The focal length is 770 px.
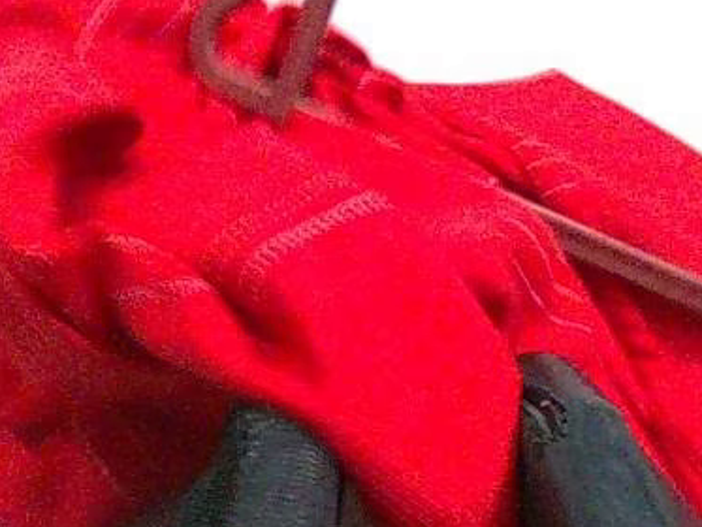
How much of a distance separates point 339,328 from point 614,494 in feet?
0.097

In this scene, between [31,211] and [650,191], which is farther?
[650,191]

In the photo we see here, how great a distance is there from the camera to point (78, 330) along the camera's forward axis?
92 millimetres

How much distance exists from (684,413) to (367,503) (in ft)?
0.240

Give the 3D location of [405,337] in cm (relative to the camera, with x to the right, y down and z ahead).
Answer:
(0.5, 0.8, 7.7)

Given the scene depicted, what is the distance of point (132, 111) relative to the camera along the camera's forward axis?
112 millimetres

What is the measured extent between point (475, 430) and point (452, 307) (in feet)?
0.047

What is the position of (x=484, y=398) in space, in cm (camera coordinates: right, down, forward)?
(1.3, 1.3, 7.5)

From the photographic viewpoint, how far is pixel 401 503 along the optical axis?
0.068m

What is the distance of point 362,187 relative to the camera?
9.3 cm

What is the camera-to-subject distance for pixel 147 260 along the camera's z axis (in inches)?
3.35

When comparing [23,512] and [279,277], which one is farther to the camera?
[23,512]

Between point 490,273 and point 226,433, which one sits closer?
point 226,433

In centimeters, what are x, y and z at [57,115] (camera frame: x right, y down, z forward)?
(-3.9, -1.9, 10.3)

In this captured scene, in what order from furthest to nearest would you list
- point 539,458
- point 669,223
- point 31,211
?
point 669,223, point 31,211, point 539,458

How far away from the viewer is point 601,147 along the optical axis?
0.621 ft

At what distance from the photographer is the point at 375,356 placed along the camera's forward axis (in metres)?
0.074

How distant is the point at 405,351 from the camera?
0.076 metres

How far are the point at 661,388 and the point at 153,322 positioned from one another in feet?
0.284

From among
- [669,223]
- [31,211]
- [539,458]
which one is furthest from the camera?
[669,223]

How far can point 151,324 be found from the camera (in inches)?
3.23

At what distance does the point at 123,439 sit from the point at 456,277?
0.051m
